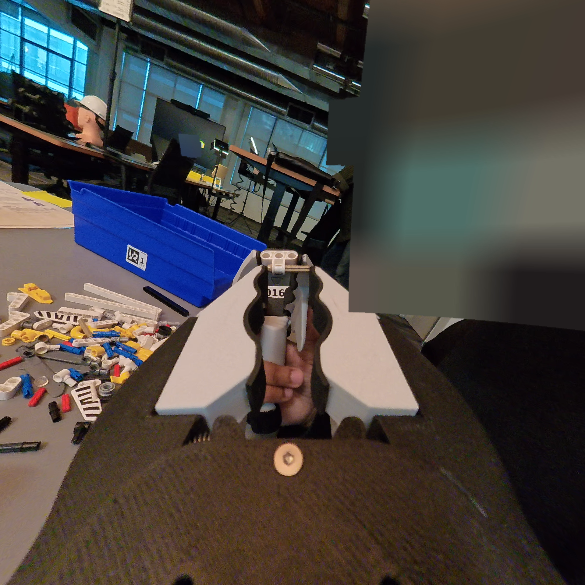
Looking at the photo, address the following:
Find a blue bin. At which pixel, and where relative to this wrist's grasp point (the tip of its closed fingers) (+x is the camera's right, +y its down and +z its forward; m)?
(142, 228), offset (-0.229, -0.084, 0.222)

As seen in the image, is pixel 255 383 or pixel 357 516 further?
pixel 255 383

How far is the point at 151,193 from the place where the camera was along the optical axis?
212.6 cm

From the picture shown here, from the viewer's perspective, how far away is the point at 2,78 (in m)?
3.506

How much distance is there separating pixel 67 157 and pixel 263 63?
3.959 m

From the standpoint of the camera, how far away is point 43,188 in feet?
7.329

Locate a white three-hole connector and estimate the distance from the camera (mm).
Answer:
(278,257), 151 mm

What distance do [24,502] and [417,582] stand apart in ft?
0.691

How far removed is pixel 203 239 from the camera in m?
0.578

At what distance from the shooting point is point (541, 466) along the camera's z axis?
0.142 m

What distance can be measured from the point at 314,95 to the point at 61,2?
509.2 cm

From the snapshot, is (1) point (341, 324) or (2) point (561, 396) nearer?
(1) point (341, 324)

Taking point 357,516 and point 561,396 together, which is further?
point 561,396

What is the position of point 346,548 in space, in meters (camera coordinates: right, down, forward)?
(0.009, 0.041, 0.040)

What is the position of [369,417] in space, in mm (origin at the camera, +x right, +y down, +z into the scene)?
(20, 32, 63)

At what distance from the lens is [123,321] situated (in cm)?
28.9

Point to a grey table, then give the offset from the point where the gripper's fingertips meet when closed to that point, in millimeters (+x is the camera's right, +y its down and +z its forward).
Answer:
[47, 253], offset (-370, -45, 219)

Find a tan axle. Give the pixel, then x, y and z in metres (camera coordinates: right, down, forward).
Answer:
(297, 268), at (0.003, -0.015, 0.150)

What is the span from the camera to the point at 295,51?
3730mm

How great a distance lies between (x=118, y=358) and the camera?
24.2 cm

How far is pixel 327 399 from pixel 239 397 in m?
0.025
